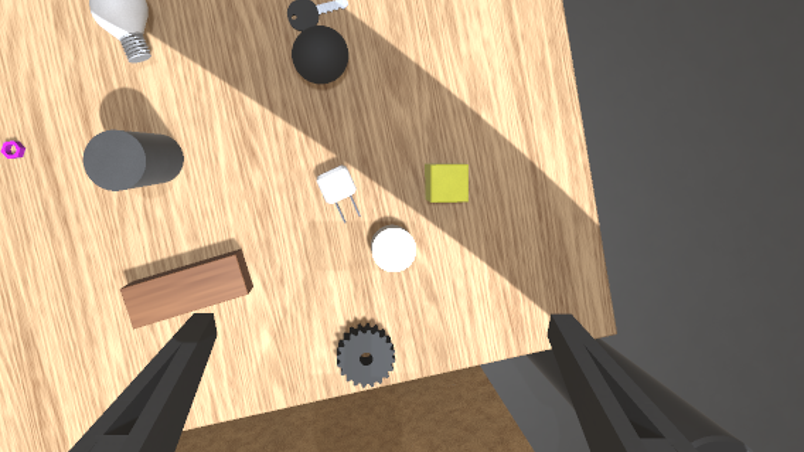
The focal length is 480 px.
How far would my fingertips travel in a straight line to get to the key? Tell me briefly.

My estimate: 330 millimetres.

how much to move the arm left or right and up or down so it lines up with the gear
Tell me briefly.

8 millimetres left and 234 millimetres down.

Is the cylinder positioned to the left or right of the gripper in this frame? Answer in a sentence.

The answer is left.

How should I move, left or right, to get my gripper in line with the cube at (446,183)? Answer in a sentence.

That's right.

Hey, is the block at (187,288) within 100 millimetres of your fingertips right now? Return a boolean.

false

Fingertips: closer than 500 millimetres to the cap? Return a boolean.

true

